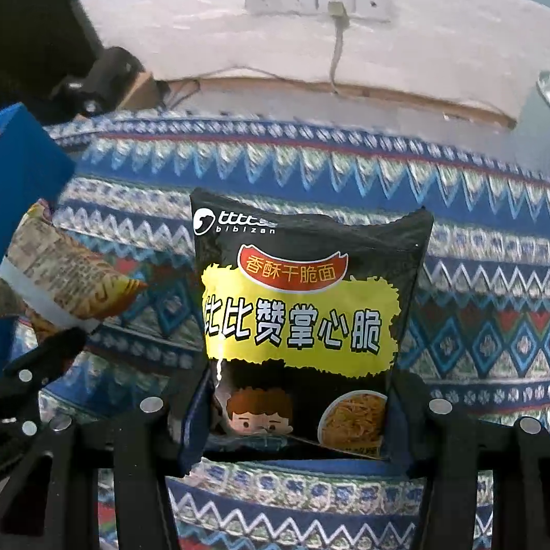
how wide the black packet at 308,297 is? That'd be about 6.0 cm.
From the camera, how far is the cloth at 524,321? It's 21.8 cm away.
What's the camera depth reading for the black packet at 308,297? I'd say 9.1 cm.
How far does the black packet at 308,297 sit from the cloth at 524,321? Best guess: 23.1 cm.
